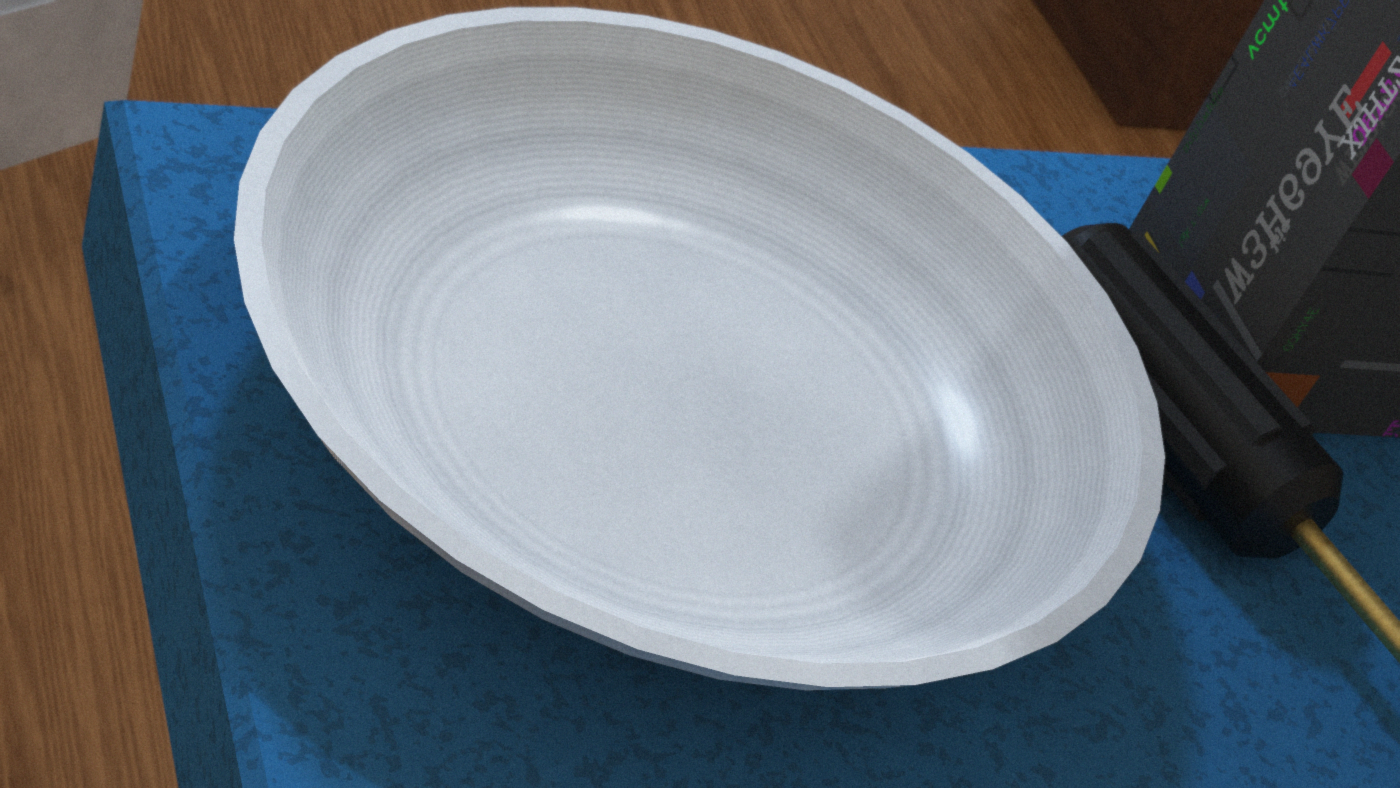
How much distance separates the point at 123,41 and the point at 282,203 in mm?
865

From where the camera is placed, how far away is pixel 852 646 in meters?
0.230

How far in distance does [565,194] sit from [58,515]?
863 mm

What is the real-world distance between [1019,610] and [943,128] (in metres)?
1.420

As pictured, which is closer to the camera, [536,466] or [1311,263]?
[536,466]

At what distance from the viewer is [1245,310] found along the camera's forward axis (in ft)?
0.958

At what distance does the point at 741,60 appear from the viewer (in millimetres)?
289

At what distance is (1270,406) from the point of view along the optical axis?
0.274 meters

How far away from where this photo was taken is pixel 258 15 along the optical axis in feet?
4.741

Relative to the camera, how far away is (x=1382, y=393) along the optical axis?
0.302 m

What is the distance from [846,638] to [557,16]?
3.89 inches

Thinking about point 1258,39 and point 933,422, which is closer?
point 933,422

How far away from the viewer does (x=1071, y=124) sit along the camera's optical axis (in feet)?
5.551

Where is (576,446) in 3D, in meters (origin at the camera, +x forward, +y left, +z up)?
(0.248, 0.015, -0.006)

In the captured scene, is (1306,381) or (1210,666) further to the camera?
(1306,381)

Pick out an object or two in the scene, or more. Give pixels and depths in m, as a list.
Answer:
- bowl (698, 349): 0.269 m

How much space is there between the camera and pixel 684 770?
0.734ft

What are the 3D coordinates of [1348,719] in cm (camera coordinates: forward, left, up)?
(26.3, -8.3, -4.2)
